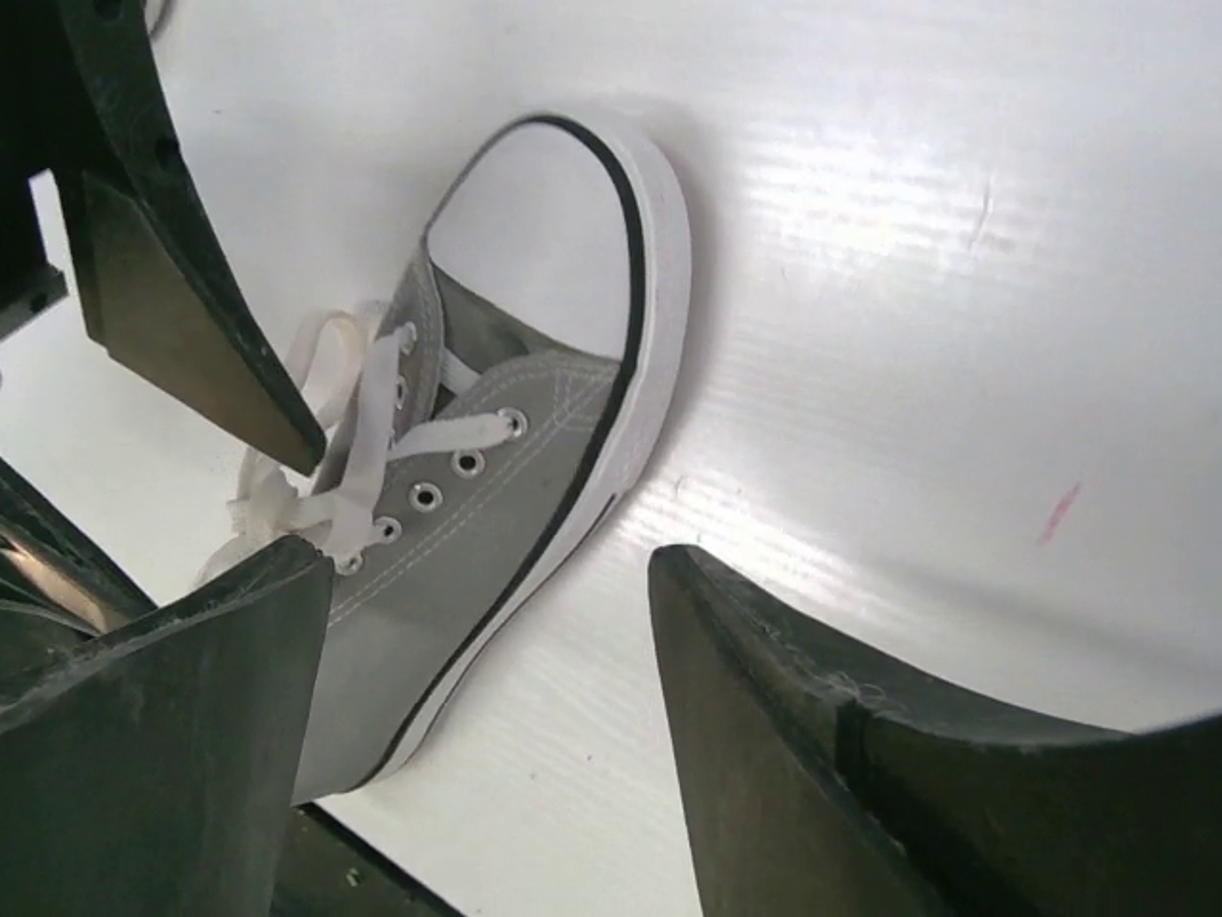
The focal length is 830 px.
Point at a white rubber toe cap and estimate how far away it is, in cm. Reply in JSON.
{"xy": [531, 234], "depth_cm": 21.5}
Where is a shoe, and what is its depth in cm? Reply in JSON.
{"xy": [497, 405], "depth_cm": 22.2}
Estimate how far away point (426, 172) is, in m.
0.28
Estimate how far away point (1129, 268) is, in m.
0.18
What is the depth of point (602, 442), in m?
0.23
